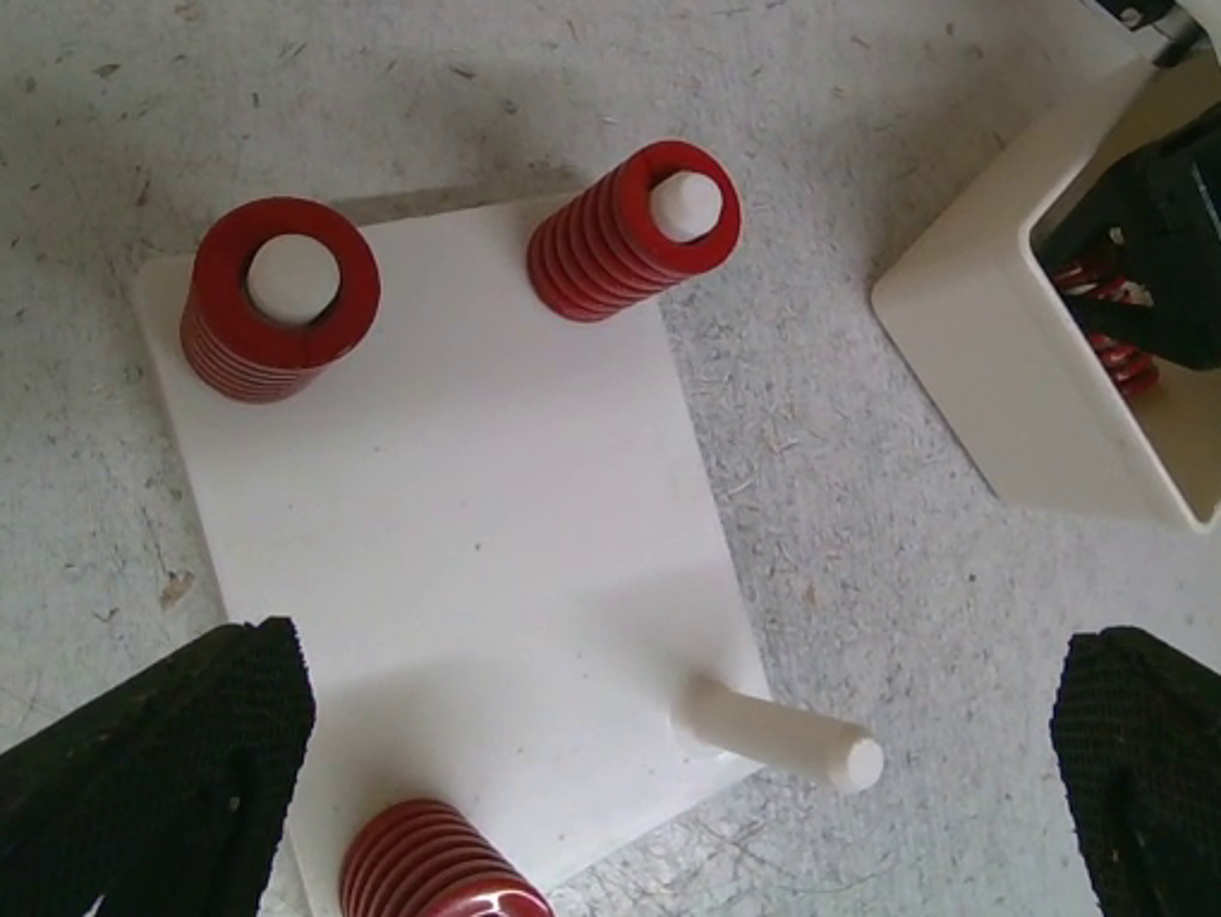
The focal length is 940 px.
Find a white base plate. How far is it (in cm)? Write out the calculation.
Position in the image: (475, 515)
Edge pixels: (227, 611), (703, 472)
Size in the image = √((703 - 227)² + (611 - 472)²) = 496 px
True size ≈ 11.7 cm
Distance = focal length × true size / size in the image = 940 × 11.7 / 496 = 22.2 cm
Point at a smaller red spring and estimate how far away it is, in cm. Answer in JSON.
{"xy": [1092, 276], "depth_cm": 28.7}
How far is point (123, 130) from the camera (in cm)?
20.6
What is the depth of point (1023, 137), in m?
0.34
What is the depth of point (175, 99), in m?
0.21
